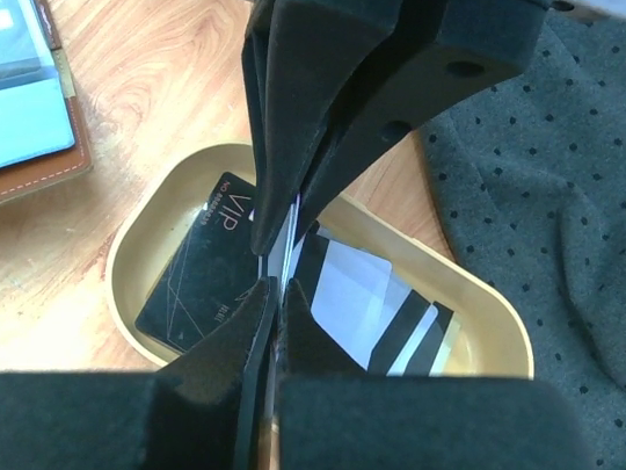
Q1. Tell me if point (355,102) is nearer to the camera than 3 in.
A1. no

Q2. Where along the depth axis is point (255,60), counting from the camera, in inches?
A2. Roughly 6.6 in from the viewpoint.

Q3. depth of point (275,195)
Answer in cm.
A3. I'd estimate 15.4 cm.

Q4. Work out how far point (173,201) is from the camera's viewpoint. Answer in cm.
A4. About 22.8 cm from the camera.

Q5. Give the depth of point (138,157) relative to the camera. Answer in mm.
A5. I'd estimate 246 mm.

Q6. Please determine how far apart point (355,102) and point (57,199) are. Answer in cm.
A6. Estimated: 17.1 cm.

